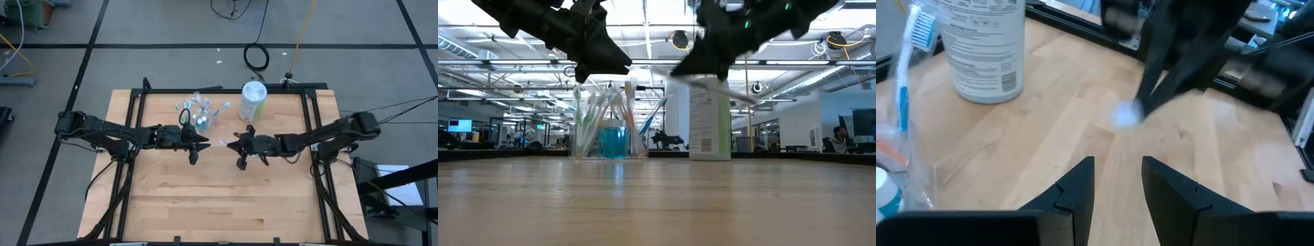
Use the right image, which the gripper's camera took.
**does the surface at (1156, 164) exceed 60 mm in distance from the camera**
Yes

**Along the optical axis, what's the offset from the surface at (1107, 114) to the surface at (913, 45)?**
-220 mm

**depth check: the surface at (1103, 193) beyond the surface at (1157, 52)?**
Yes

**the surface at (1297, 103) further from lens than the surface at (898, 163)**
Yes

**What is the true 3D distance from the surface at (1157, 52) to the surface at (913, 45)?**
190 mm

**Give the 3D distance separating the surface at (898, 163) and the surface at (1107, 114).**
283 mm

